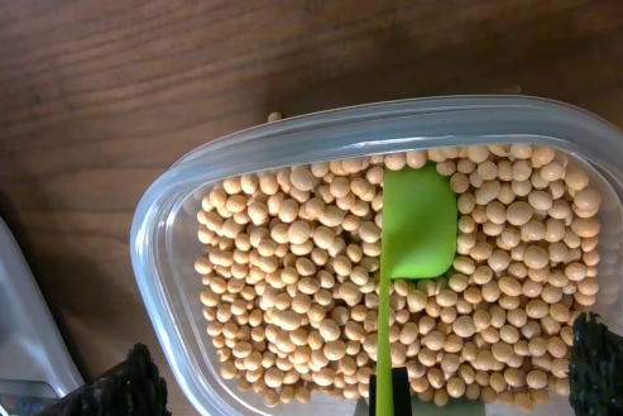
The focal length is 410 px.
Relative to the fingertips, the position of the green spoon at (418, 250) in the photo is higher.
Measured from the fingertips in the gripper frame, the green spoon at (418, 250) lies 2.2 cm to the right, 0.9 cm up and 4.5 cm forward.
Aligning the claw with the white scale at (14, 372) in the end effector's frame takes 22.5 cm to the left and 13.0 cm down.
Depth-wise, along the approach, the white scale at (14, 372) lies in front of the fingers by 13.2 cm.
